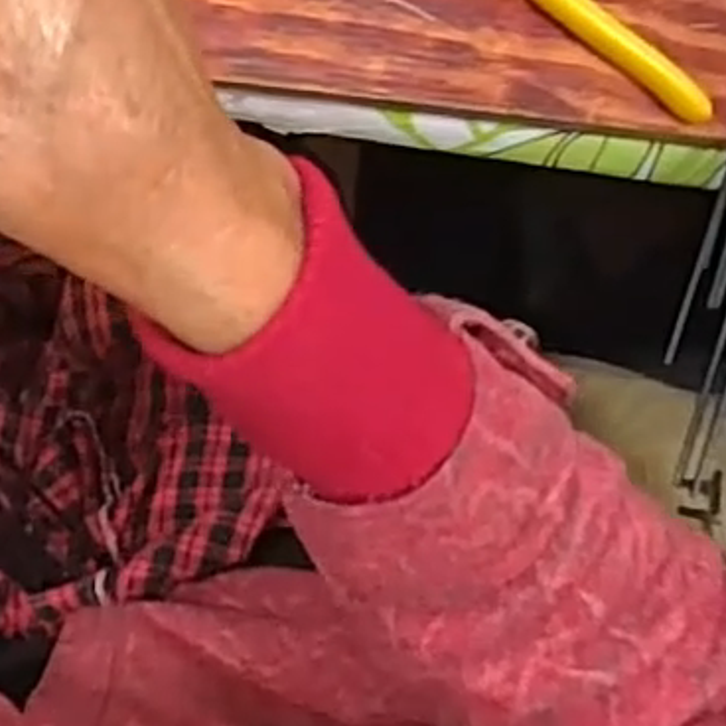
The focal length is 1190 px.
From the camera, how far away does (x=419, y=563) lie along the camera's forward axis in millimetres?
287

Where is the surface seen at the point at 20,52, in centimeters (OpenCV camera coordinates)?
(-6.1, -5.5, 20.3)

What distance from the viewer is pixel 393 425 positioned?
0.267 meters

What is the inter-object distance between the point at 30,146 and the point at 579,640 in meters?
0.176

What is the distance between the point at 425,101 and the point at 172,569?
23.7cm

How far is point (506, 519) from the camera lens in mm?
282

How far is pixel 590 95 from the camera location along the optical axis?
0.439 meters

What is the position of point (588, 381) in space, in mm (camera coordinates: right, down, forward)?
(144, 9, 807)

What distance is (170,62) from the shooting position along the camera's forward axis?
0.224 meters

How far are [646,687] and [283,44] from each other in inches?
9.36

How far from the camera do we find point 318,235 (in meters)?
0.247

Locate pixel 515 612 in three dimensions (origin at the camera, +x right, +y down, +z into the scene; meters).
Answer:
(0.034, 0.056, 0.294)

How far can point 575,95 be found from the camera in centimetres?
43.9

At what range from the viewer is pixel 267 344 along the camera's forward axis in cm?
23.7

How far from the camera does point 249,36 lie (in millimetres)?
414
